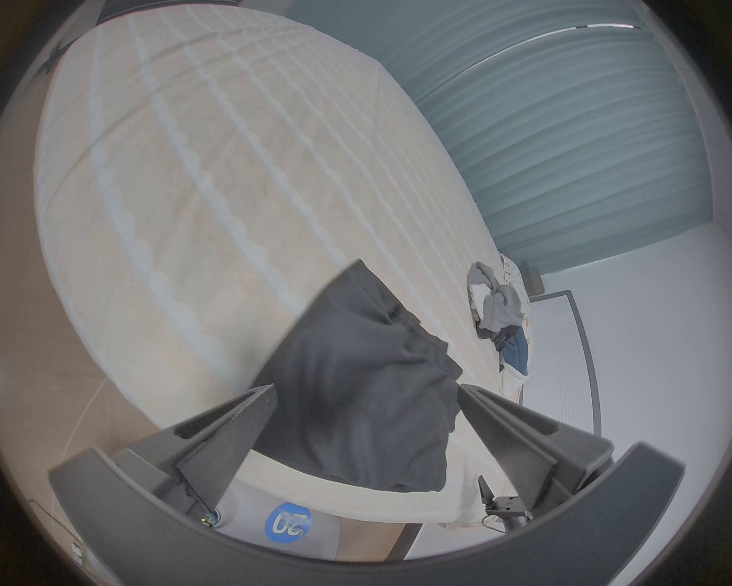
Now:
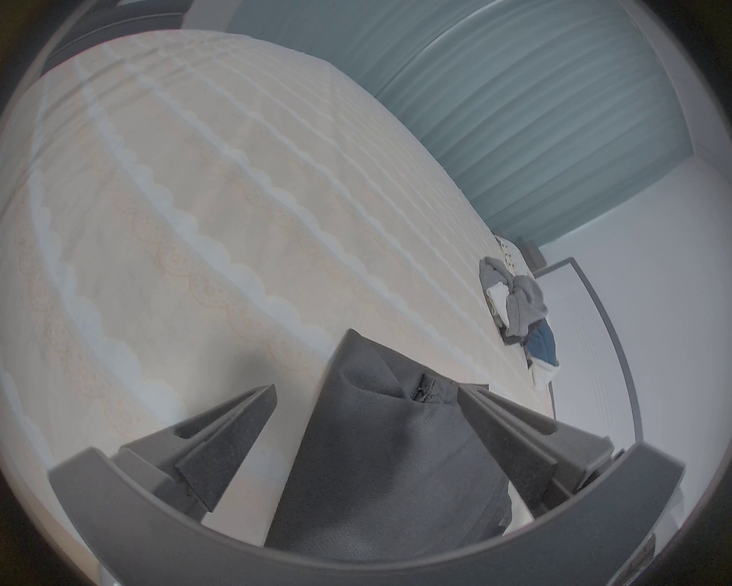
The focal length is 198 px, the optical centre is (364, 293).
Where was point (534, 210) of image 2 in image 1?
[543, 238]
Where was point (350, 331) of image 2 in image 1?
[358, 260]
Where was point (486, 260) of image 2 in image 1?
[478, 264]
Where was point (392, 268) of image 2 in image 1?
[392, 238]
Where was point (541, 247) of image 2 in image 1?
[543, 275]
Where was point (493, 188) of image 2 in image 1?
[508, 209]
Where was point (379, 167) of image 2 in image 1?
[401, 169]
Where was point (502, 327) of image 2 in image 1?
[478, 321]
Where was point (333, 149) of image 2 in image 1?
[368, 149]
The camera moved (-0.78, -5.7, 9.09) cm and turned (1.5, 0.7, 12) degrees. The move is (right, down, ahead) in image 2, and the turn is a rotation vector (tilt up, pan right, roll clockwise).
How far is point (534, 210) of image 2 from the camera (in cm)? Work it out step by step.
Match in image 1: (543, 238)
Lens distortion: too large to triangulate
Depth ≈ 116.6 cm
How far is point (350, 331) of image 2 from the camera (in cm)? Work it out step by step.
Match in image 1: (358, 260)
Lens distortion: small
Corrected for the turn = (358, 260) rotated by (-1.5, -0.7, -12) degrees = (349, 267)
Disparity in y = 267 − 331 = -64 px
Pixels from centre = 267 − 293 = -26 px
Depth = (focal length × move down − pixels from centre × move ahead) / disparity = (198 × (-5.7) − (-26) × 9.09) / (-64) = (-1128.6 − (-236.34)) / (-64) = -892.26 / (-64) = 13.9 cm
